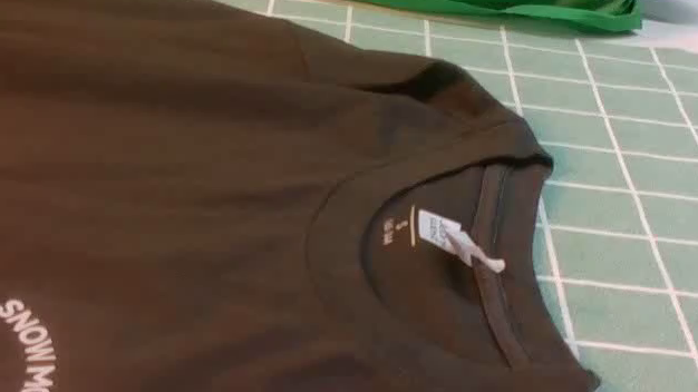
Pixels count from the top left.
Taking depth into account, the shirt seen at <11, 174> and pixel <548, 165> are 20.8 cm apart.
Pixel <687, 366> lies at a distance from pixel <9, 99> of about 28.6 cm.
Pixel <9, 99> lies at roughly 42.7 cm from the camera.
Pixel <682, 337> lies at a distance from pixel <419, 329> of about 8.8 cm.
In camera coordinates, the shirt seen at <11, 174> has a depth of 38.6 cm.
